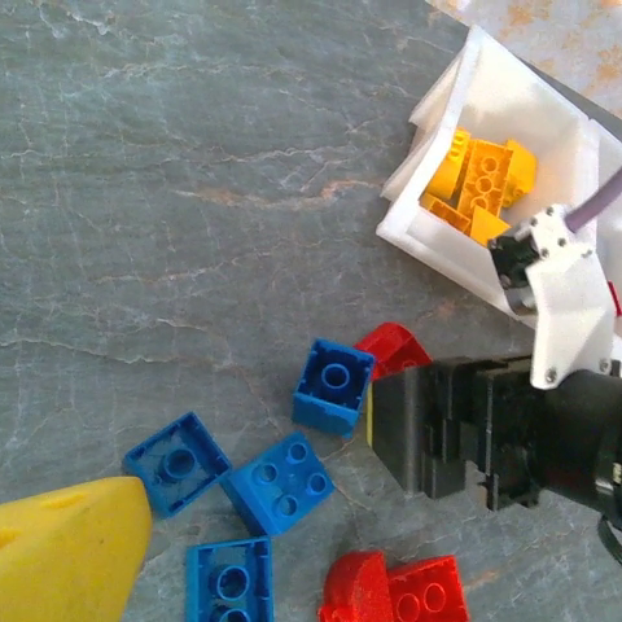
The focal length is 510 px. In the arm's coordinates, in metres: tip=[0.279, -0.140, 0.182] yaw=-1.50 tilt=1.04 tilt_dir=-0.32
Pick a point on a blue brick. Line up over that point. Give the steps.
Blue brick: at (285, 482)
Spot straight below the gripper: (195, 540)
Gap right in the picture ≈ 0.030 m
Gap up in the picture ≈ 0.023 m
Picture right, in the arm's axes = (cos(yaw), sin(yaw)) = (cos(-1.50), sin(-1.50)) = (0.071, -0.997)
Picture up, in the arm's axes = (-sin(yaw), cos(yaw)) = (0.997, 0.071)
Move = gap right × picture right + gap up × picture up = 0.030 × (0.071, -0.997) + 0.023 × (0.997, 0.071) = (0.025, -0.028) m
Goal = tip + move = (0.279, -0.140) + (0.025, -0.028) = (0.304, -0.168) m
Distance to move = √(0.025² + (-0.028)²) = 0.038 m
Lined up to begin with (within 0.02 m)? 0.038 ≥ 0.02, so no
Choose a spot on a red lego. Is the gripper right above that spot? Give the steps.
Red lego: at (391, 344)
Spot straight below the gripper: (195, 540)
Gap right in the picture ≈ 0.090 m
Gap up in the picture ≈ 0.105 m
Picture right, in the arm's axes = (cos(yaw), sin(yaw)) = (cos(-1.50), sin(-1.50)) = (0.071, -0.997)
Picture up, in the arm's axes = (-sin(yaw), cos(yaw)) = (0.997, 0.071)
Move = gap right × picture right + gap up × picture up = 0.090 × (0.071, -0.997) + 0.105 × (0.997, 0.071) = (0.111, -0.082) m
Goal = tip + move = (0.279, -0.140) + (0.111, -0.082) = (0.390, -0.222) m
Distance to move = √(0.111² + (-0.082)²) = 0.138 m
Lined up (within 0.02 m)? 0.138 ≥ 0.02, so no
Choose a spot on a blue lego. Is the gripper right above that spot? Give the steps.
Blue lego: at (329, 395)
Spot straight below the gripper: (195, 540)
Gap right in the picture ≈ 0.050 m
Gap up in the picture ≈ 0.067 m
Picture right, in the arm's axes = (cos(yaw), sin(yaw)) = (cos(-1.50), sin(-1.50)) = (0.071, -0.997)
Picture up, in the arm's axes = (-sin(yaw), cos(yaw)) = (0.997, 0.071)
Move = gap right × picture right + gap up × picture up = 0.050 × (0.071, -0.997) + 0.067 × (0.997, 0.071) = (0.070, -0.045) m
Goal = tip + move = (0.279, -0.140) + (0.070, -0.045) = (0.349, -0.185) m
Distance to move = √(0.070² + (-0.045)²) = 0.083 m
Lined up (within 0.02 m)? 0.083 ≥ 0.02, so no
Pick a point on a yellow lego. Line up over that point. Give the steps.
Yellow lego: at (443, 182)
Spot straight below the gripper: (195, 540)
Gap right in the picture ≈ 0.133 m
Gap up in the picture ≈ 0.242 m
Picture right, in the arm's axes = (cos(yaw), sin(yaw)) = (cos(-1.50), sin(-1.50)) = (0.071, -0.997)
Picture up, in the arm's axes = (-sin(yaw), cos(yaw)) = (0.997, 0.071)
Move = gap right × picture right + gap up × picture up = 0.133 × (0.071, -0.997) + 0.242 × (0.997, 0.071) = (0.251, -0.115) m
Goal = tip + move = (0.279, -0.140) + (0.251, -0.115) = (0.530, -0.255) m
Distance to move = √(0.251² + (-0.115)²) = 0.276 m
Lined up to begin with (within 0.02 m)? 0.276 ≥ 0.02, so no
